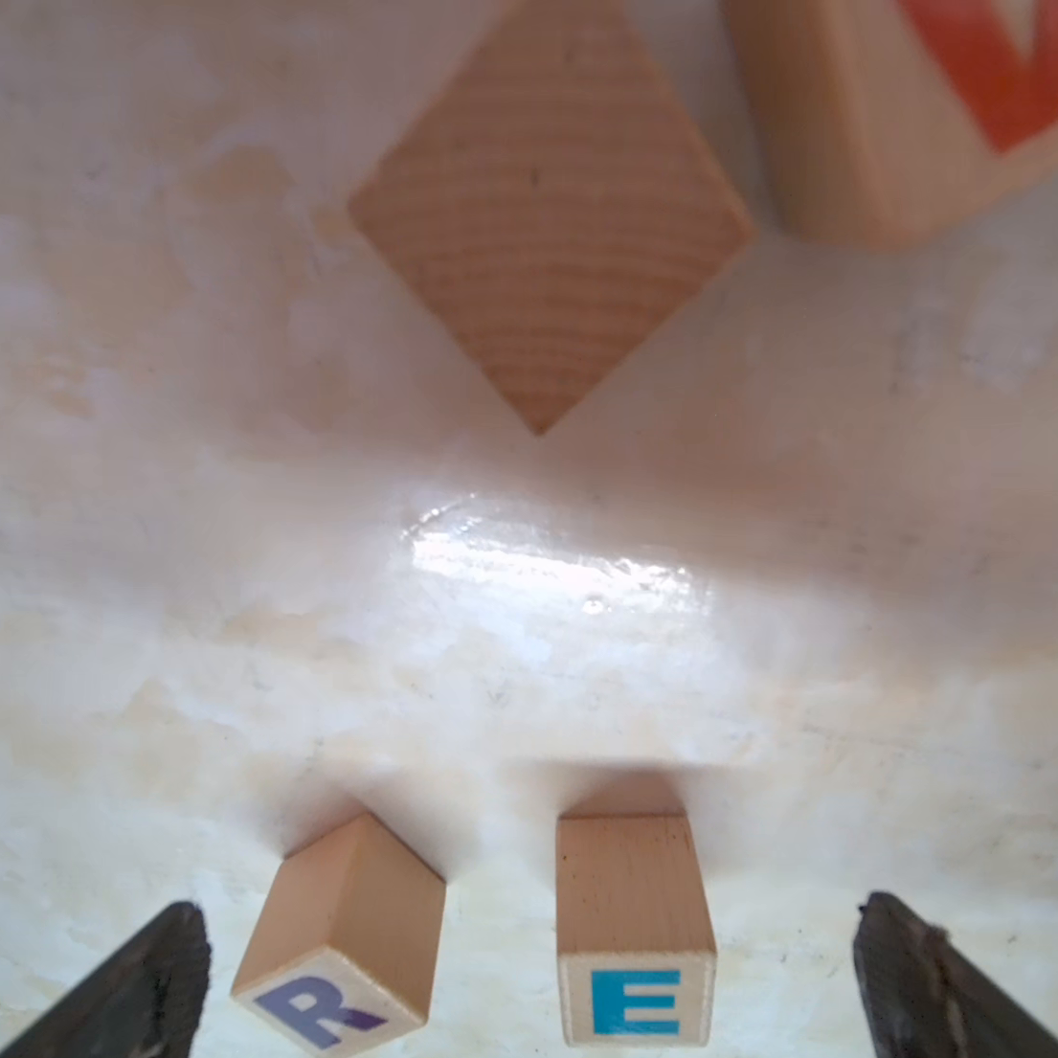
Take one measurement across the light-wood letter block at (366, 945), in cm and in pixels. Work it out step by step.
Physical span ≈ 3.9 cm
Edges: (265, 904), (433, 973)
Span in the image = sqrt((433 - 265)^2 + (973 - 904)^2) = 182 px
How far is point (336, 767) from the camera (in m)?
0.138
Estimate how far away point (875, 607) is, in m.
0.113
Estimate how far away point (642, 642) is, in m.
0.119
